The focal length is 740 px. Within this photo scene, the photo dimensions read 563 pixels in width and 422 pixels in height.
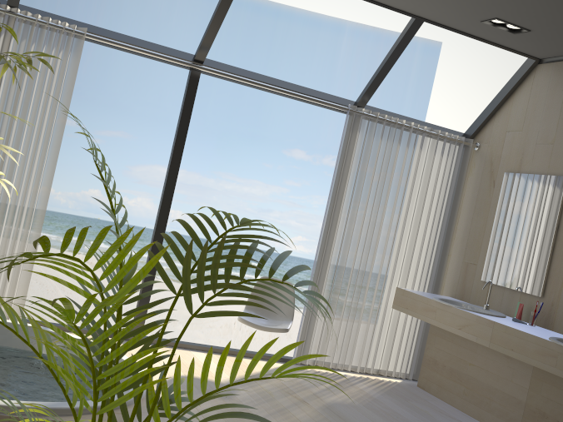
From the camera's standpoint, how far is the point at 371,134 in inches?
231

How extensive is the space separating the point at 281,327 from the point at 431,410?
1.30 m

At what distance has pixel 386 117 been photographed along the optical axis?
5.89 m

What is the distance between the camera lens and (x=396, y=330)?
6103 millimetres

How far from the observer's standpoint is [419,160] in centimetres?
605

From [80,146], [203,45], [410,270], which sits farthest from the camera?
[80,146]

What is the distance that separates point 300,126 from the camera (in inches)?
637

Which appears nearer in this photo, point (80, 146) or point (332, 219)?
point (332, 219)

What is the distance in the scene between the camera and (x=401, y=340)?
6.13 meters

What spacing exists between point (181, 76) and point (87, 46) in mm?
2045

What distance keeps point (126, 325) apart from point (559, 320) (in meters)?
4.02

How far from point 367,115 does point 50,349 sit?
14.6 ft

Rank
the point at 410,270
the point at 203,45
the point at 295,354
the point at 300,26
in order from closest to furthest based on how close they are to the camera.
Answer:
the point at 203,45
the point at 295,354
the point at 410,270
the point at 300,26

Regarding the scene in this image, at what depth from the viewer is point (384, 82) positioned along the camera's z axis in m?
16.3

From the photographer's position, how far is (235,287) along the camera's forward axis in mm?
1720

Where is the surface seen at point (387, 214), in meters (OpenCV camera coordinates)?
(0.86, 0.03, 6.02)

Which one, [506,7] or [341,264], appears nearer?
[506,7]

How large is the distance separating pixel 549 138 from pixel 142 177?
440 inches

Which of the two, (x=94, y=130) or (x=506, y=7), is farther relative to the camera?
(x=94, y=130)

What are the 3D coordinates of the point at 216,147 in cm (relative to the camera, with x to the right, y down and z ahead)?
(-142, -137, 1588)

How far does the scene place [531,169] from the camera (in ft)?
18.5

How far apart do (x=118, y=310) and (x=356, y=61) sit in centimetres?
1514

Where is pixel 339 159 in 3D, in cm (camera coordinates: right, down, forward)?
(45, -41, 580)
